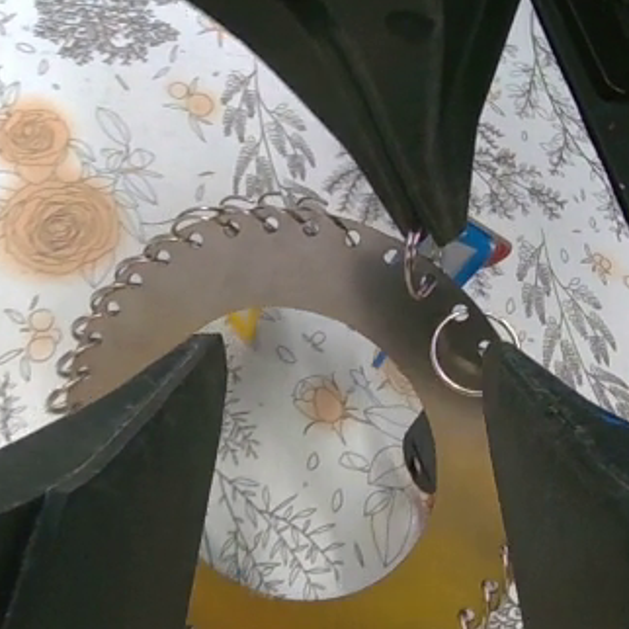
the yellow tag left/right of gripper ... Left.
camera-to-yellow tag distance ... 280mm.
